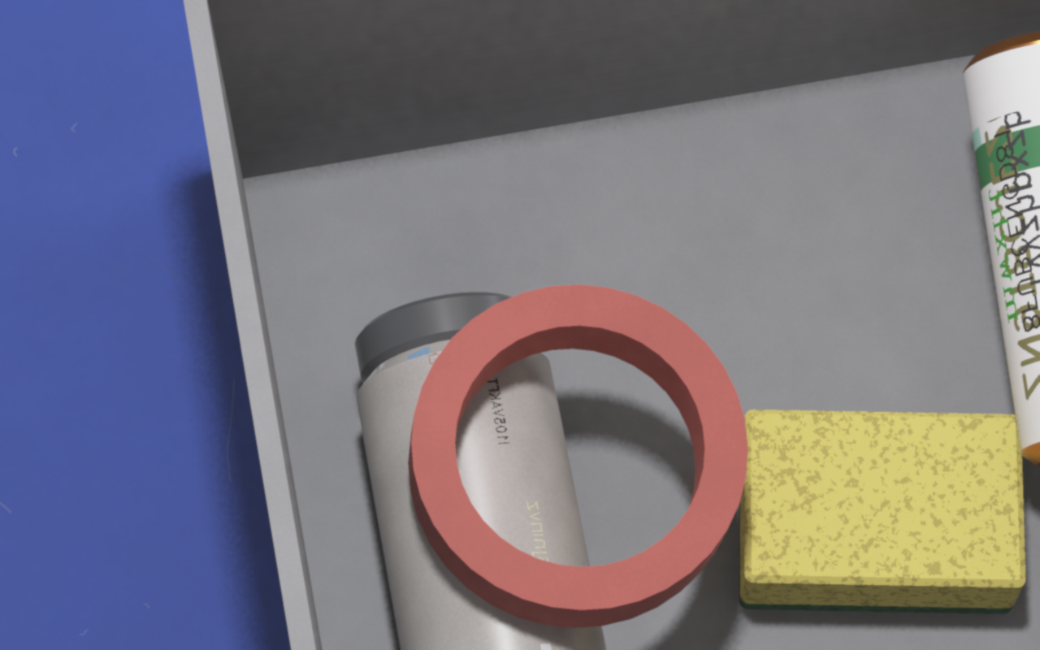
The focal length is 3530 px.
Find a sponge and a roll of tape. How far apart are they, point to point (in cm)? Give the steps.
Sponge: at (881, 512), depth ≈ 111.6 cm
Roll of tape: at (625, 340), depth ≈ 108.5 cm
Gap in the image plane ≈ 9.9 cm
Depth gap = 111.6 - 108.5 = 3.1 cm
Distance = √(gap in the image plane² + depth gap²) = √(9.9² + 3.1²) = 10.4 cm
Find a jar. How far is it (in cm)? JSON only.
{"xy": [492, 470], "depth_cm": 109.2}
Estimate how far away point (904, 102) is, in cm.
120.2
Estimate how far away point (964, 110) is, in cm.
120.1
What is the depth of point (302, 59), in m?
1.112
